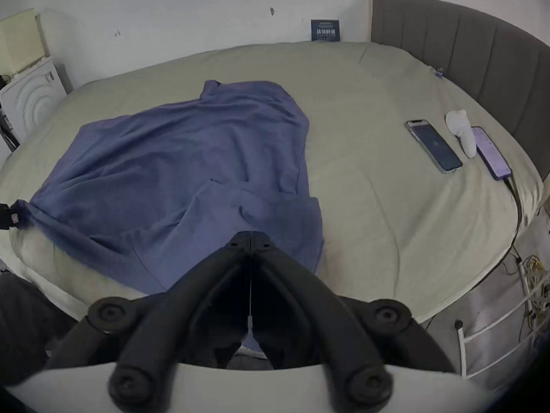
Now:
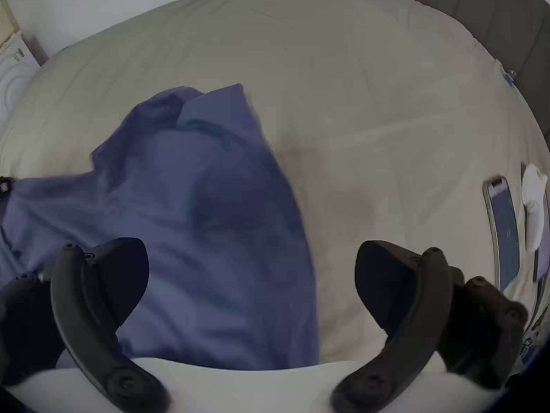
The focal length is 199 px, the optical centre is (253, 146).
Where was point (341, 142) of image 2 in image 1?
[312, 109]
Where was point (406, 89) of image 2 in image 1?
[348, 89]
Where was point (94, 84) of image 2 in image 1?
[155, 97]
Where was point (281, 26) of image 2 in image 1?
[278, 68]
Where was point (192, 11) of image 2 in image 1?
[216, 60]
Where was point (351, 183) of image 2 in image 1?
[318, 120]
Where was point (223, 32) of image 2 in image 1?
[243, 73]
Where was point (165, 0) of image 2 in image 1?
[187, 52]
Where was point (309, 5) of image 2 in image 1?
[295, 56]
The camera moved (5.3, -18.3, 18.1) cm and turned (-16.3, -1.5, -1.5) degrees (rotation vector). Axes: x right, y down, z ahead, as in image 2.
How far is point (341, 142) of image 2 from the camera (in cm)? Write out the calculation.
In image 1: (312, 109)
Lens distortion: too large to triangulate
Depth by eye ~ 18.3 cm
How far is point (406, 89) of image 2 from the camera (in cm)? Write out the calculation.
In image 1: (348, 89)
Lens distortion: too large to triangulate
Depth by eye ~ 20.9 cm
